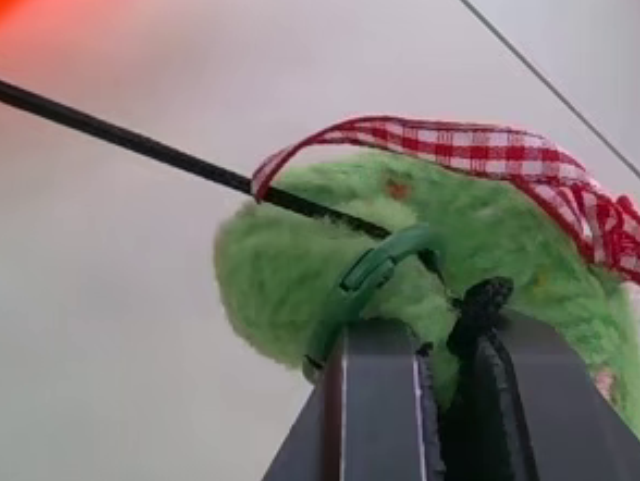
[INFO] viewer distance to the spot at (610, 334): 111 mm
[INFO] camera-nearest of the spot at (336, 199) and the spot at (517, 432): The spot at (517, 432)
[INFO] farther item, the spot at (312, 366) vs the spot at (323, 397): The spot at (312, 366)
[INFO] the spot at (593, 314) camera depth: 111 mm
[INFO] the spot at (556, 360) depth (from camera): 78 mm
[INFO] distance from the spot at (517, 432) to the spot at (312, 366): 34 mm
